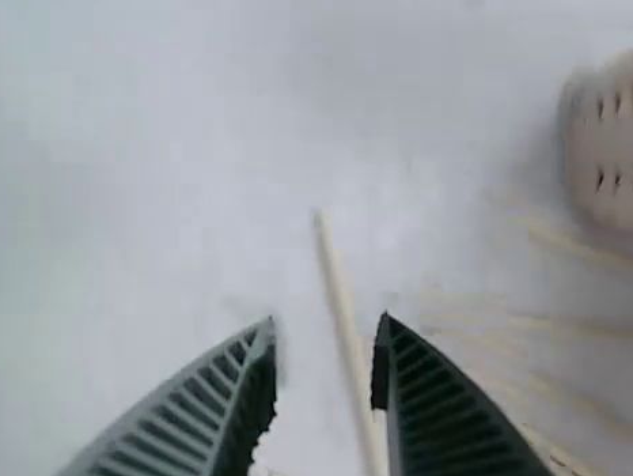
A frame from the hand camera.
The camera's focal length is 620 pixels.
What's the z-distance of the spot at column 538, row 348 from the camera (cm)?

around 25.9 cm

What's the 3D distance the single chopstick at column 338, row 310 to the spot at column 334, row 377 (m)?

around 0.029 m

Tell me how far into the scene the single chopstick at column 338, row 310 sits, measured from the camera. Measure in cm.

around 26.5 cm

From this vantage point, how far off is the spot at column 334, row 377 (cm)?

around 26.9 cm

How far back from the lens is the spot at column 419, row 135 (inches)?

around 9.9 in

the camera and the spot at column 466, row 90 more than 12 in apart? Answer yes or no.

no

